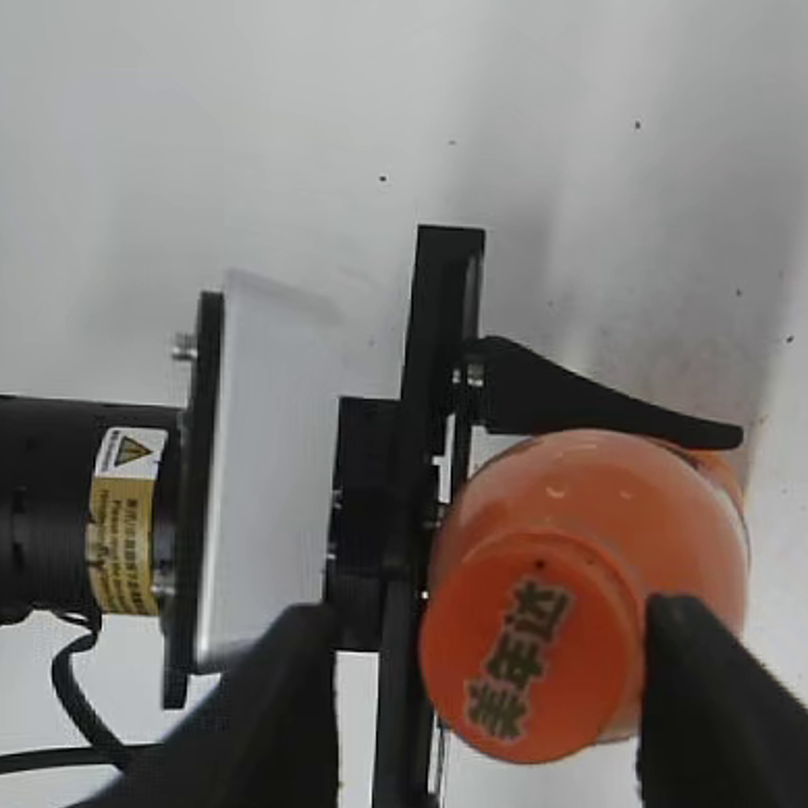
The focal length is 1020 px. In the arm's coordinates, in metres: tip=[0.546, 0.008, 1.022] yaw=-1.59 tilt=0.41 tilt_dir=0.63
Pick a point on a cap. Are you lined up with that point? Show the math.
Cap: at (526, 655)
Spot straight below the gripper: (517, 642)
Error right in the picture ≈ 0.001 m
Error up in the picture ≈ -0.001 m
Picture right, in the arm's axes = (cos(yaw), sin(yaw)) = (cos(-1.59), sin(-1.59)) = (-0.019, -1.000)
Picture up, in the arm's axes = (-sin(yaw), cos(yaw)) = (1.000, -0.019)
Move = error right × picture right + error up × picture up = 0.001 × (-0.019, -1.000) + (-0.001) × (1.000, -0.019) = (-0.001, -0.001) m
New position = tip + move = (0.546, 0.008) + (-0.001, -0.001) = (0.545, 0.007) m
Distance to move = √((-0.001)² + (-0.001)²) = 0.001 m
Lined up (within 0.02 m)? 0.001 < 0.02, so yes
